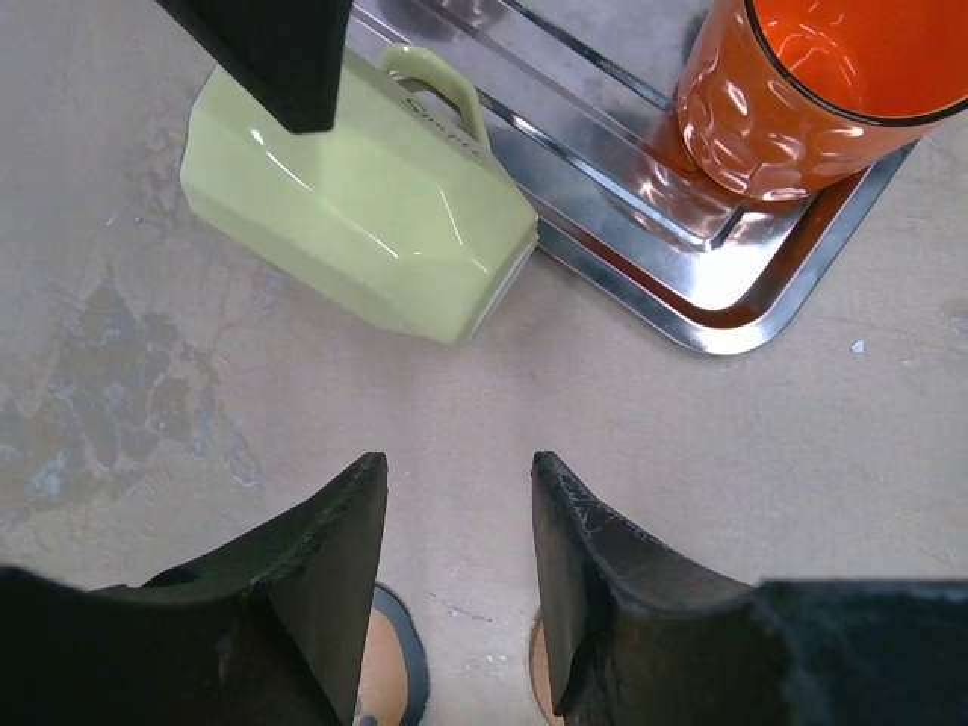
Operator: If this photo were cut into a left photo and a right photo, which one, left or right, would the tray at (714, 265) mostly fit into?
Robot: right
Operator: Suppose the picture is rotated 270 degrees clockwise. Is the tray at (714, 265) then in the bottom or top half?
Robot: top
